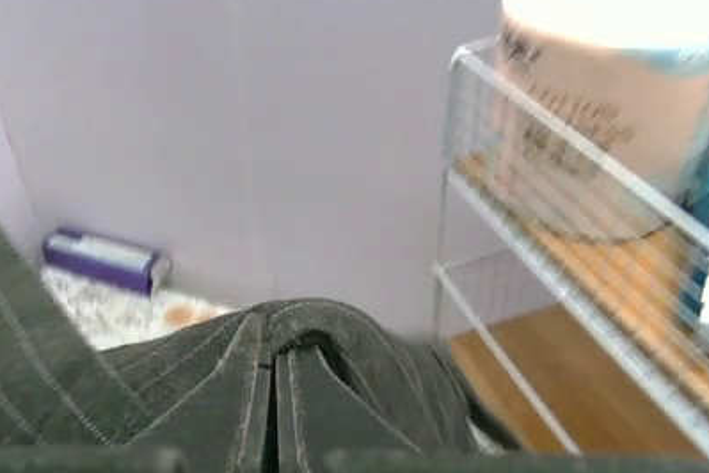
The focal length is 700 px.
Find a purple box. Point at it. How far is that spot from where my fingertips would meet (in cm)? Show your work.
Where the fingertips would meet: at (274, 329), depth ~ 14.9 cm
Purple box: at (125, 265), depth ~ 96.1 cm
Ahead = object depth - fingertip depth = 96.1 - 14.9 = 81.2 cm
Right of the fingertips ~ -21.3 cm
Down from the fingertips ~ 1.7 cm
Distance = sqrt(ahead**2 + right**2 + down**2) = sqrt(81.2**2 + (-21.3)**2 + 1.7**2) = 84.0 cm
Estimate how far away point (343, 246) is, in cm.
81.8
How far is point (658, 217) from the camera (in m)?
0.341
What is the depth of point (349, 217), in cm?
79.1
